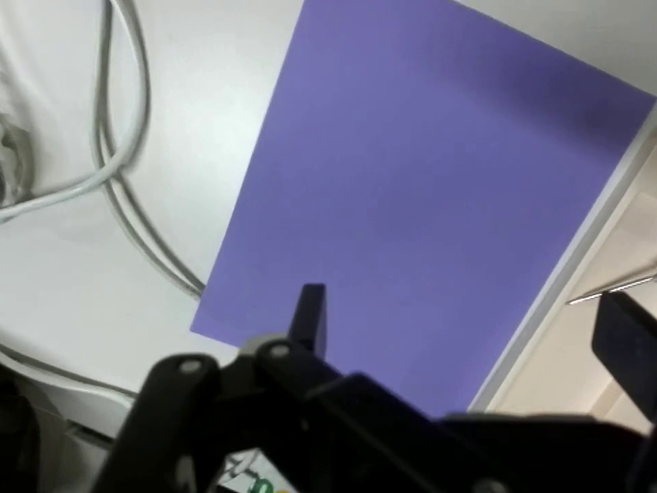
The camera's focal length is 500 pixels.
Find the depth of pixel (37, 211). (Unit: m) No need to be exact. Just the number. -> 0.48
Find the purple mat. Give the pixel, then the depth in m. -> (408, 170), 0.39 meters
Pixel (252, 259) is how far from the camera in m? No need to be exact. Just the number. -> 0.45
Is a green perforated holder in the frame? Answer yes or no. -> No.
